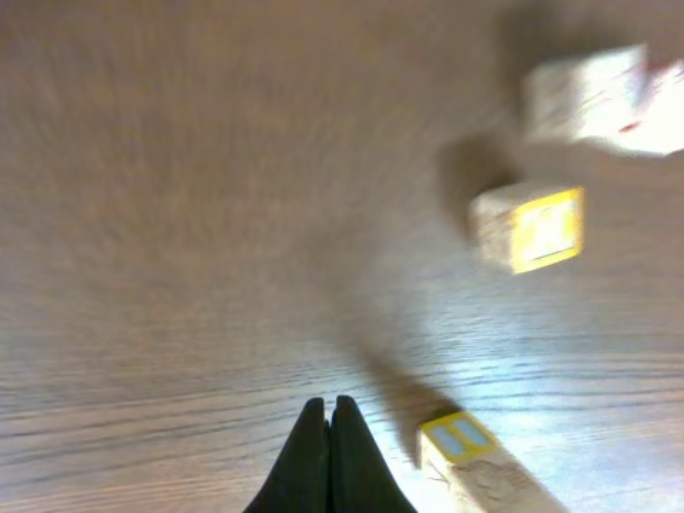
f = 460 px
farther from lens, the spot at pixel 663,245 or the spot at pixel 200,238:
spot at pixel 663,245
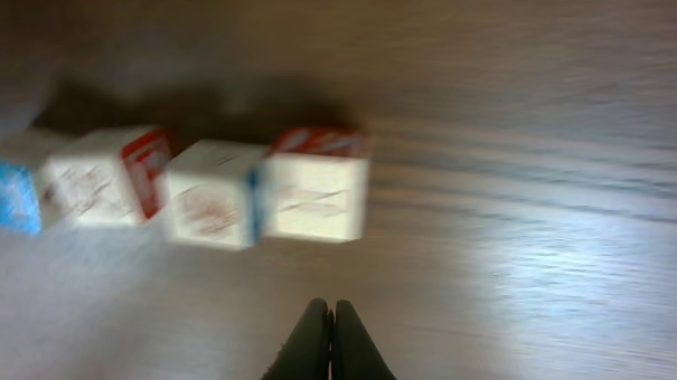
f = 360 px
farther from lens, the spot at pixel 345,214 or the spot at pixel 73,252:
spot at pixel 73,252
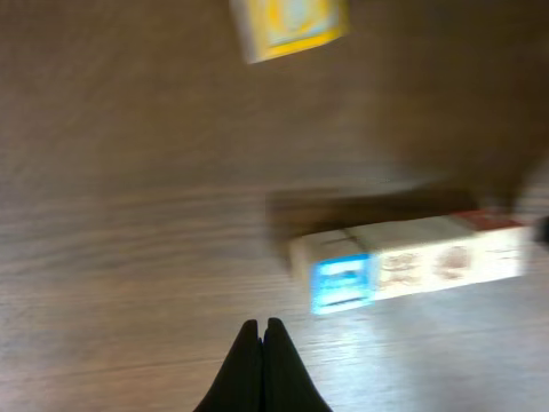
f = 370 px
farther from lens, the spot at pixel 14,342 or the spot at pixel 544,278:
spot at pixel 544,278
